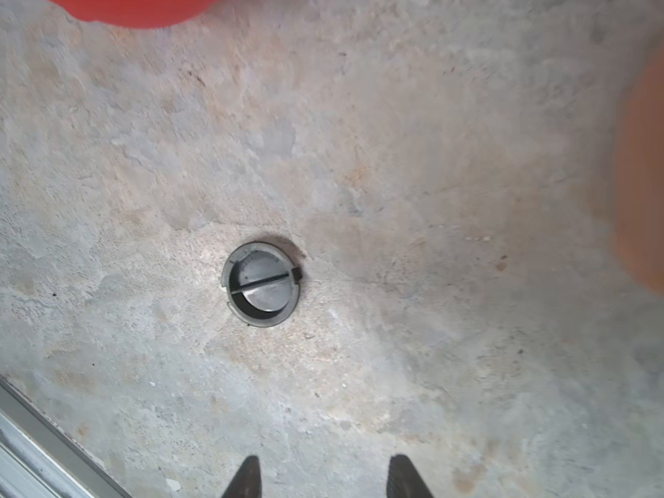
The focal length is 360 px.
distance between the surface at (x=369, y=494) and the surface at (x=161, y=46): 214 mm
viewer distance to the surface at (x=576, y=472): 154 mm
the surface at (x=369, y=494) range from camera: 169 mm
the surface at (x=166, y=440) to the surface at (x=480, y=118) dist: 206 mm
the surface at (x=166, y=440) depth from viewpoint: 183 mm
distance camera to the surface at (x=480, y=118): 142 mm
